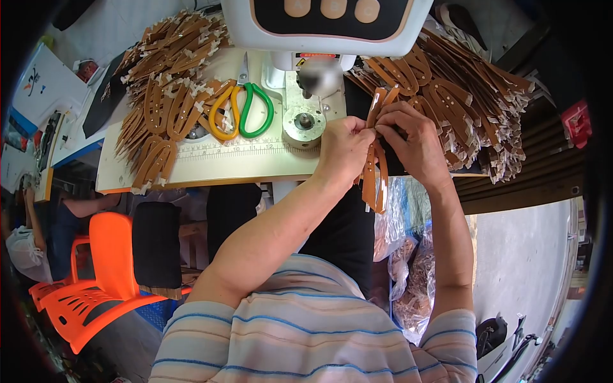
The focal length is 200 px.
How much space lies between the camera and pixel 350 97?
0.972ft

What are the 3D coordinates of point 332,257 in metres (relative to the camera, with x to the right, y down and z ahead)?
(0.077, 0.150, 0.437)

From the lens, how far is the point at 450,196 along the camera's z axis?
0.197 meters

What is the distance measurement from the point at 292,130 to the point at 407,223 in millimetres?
795

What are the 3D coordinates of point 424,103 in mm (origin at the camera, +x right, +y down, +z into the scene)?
(192, -137, 234)

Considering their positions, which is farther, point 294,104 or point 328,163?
point 294,104

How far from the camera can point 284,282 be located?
307 mm

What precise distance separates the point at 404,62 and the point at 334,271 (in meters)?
0.415

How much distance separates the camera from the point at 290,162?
0.930 feet

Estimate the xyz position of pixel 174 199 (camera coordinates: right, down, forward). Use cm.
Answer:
(-76.1, 4.2, 102.5)

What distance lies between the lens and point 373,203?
25.4cm

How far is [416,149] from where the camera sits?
198 millimetres

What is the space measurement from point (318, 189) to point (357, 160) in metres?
0.054

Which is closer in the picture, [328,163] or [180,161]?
[328,163]

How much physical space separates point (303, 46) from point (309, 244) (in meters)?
0.494

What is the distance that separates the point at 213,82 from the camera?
0.953ft

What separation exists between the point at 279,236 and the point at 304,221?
3.4 cm

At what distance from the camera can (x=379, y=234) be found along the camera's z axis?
790 mm

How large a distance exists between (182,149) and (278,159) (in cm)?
16.7

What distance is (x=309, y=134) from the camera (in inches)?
10.11
